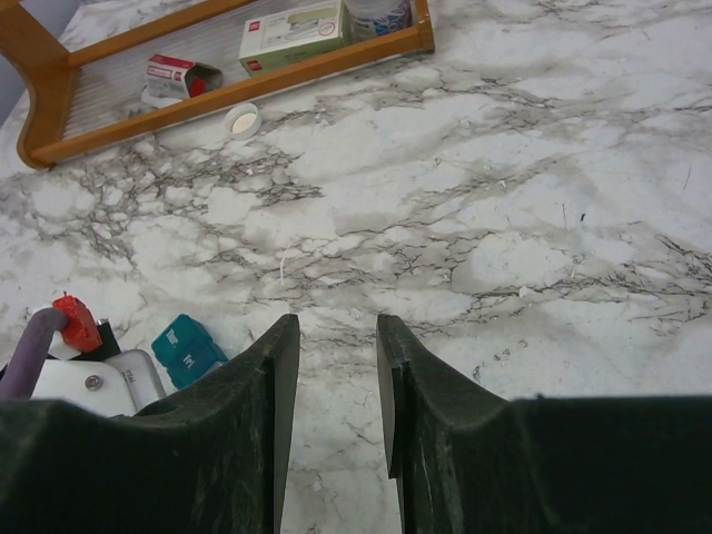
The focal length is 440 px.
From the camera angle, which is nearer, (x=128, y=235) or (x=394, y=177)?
(x=394, y=177)

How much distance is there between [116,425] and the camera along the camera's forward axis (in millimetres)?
40

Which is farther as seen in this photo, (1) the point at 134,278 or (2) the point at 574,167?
(1) the point at 134,278

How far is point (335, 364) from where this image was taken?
0.324 meters

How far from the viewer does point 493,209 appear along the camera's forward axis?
0.334 metres

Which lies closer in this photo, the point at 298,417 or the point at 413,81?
the point at 298,417

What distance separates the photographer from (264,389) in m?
0.088

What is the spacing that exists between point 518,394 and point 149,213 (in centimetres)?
38.9

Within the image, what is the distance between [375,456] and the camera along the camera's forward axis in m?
0.289

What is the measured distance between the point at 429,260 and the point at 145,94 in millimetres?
399

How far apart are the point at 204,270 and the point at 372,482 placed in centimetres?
23.3

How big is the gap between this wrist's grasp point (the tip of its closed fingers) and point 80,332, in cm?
9.3

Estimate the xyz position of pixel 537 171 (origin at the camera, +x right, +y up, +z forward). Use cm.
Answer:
(13.8, 7.5, 33.5)

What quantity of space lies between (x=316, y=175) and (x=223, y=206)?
3.86 inches

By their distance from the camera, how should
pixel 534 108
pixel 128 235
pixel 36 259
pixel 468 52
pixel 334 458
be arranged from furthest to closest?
pixel 36 259
pixel 128 235
pixel 468 52
pixel 534 108
pixel 334 458

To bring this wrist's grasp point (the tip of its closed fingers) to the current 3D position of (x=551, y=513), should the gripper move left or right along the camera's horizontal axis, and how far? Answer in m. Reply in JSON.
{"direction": "right", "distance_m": 0.021}

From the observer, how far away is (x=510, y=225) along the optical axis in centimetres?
32.5

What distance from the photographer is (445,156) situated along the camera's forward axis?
36.7 cm

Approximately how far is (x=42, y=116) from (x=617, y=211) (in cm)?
63.7

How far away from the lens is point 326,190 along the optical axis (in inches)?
15.40

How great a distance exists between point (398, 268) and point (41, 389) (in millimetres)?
238

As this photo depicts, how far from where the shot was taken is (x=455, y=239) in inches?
13.13

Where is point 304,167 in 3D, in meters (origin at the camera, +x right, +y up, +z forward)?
(-0.050, 0.095, 0.410)

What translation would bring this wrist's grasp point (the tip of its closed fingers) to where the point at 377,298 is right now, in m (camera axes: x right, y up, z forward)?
(0.022, -0.004, 0.185)

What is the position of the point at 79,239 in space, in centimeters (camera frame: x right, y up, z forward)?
(-30.2, 3.2, 47.0)

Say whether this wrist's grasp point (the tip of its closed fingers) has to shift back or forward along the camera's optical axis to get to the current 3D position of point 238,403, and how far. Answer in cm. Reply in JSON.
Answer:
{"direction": "back", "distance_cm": 7.3}

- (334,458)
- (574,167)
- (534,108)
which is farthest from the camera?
(534,108)
